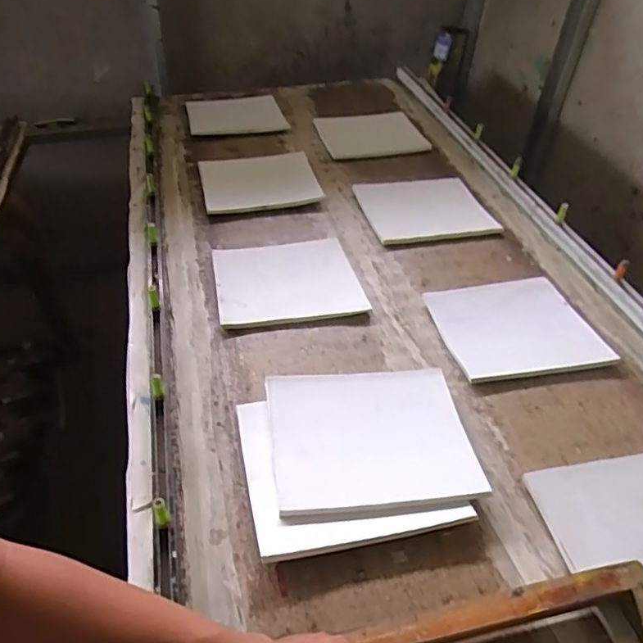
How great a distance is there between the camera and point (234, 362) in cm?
84.6

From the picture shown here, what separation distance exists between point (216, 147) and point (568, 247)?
815 millimetres

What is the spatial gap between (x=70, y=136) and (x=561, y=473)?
1602mm

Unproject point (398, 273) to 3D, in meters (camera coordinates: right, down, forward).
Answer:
(0.145, -0.093, 1.018)

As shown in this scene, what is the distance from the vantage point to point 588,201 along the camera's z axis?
154.5cm

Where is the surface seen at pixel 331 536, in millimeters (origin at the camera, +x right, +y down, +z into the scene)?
(10, 256, 656)

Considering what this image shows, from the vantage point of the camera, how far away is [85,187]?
64.36 inches

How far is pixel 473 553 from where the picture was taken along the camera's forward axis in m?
0.67

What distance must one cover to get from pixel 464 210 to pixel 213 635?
0.93m

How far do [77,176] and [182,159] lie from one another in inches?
22.87

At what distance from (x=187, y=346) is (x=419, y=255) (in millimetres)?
491

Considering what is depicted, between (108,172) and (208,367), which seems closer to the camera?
(208,367)

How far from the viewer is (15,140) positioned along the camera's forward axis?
117.2 centimetres

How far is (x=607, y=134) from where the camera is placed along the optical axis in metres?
1.38

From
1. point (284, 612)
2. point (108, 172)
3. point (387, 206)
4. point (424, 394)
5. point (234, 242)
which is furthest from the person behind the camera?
point (108, 172)

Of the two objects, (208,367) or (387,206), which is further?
(387,206)

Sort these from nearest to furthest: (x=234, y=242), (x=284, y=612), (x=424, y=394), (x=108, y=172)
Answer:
(x=284, y=612) < (x=424, y=394) < (x=234, y=242) < (x=108, y=172)

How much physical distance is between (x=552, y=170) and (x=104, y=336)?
144.5 centimetres

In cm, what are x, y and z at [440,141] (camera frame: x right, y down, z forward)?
(31.0, -47.5, 138.2)

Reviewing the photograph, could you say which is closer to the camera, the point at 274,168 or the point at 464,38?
the point at 274,168

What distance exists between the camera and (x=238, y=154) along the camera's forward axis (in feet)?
4.08

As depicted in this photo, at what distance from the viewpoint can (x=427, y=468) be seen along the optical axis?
2.340 feet

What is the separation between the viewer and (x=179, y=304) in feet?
3.04
